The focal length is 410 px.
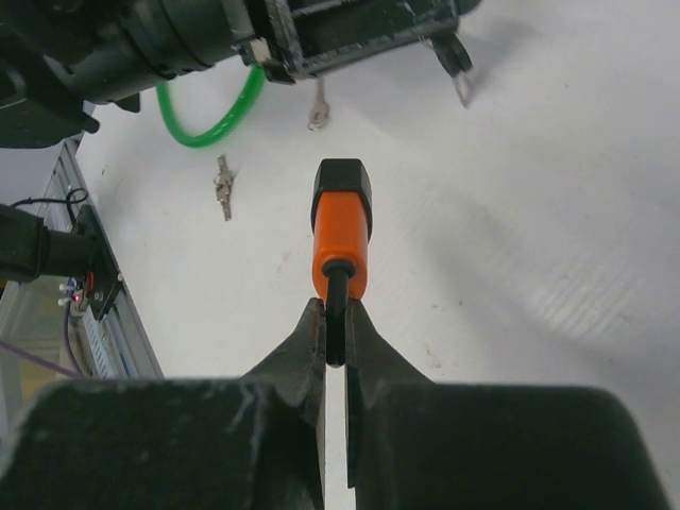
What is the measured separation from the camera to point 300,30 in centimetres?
19.3

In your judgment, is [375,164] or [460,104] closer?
[460,104]

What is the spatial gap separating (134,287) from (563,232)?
0.47m

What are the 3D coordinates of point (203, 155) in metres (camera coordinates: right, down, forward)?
(-0.149, -0.110, 0.444)

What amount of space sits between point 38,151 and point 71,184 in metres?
0.12

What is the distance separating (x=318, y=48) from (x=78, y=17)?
0.12 m

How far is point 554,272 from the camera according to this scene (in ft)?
0.70

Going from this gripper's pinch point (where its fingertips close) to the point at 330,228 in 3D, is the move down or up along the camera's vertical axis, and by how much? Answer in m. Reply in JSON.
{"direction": "up", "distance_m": 0.027}

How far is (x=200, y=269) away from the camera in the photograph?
416 millimetres

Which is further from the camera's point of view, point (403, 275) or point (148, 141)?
point (148, 141)

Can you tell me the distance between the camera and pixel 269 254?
0.35m

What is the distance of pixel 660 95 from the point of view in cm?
19.5

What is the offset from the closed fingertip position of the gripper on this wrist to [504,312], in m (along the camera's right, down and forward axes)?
(0.091, 0.013, 0.077)

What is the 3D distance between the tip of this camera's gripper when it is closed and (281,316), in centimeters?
19.4

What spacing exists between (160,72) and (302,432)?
0.748ft

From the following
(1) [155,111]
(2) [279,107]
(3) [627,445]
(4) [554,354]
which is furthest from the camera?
(1) [155,111]

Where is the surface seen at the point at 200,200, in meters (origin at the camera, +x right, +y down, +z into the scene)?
(-0.149, -0.061, 0.435)

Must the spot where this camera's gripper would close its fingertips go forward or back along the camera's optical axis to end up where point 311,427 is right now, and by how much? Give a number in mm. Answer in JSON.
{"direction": "back", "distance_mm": 100}

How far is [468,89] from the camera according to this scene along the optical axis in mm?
259

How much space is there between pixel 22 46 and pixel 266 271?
0.695ft

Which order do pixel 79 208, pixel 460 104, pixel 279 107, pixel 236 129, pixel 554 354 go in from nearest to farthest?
pixel 554 354 → pixel 460 104 → pixel 279 107 → pixel 236 129 → pixel 79 208

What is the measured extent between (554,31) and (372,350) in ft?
0.75

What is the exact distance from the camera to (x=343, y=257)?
13.5 centimetres

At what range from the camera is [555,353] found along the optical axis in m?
0.21

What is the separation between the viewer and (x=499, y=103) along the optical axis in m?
0.24

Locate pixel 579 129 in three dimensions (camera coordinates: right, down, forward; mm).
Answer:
(125, -68, 215)
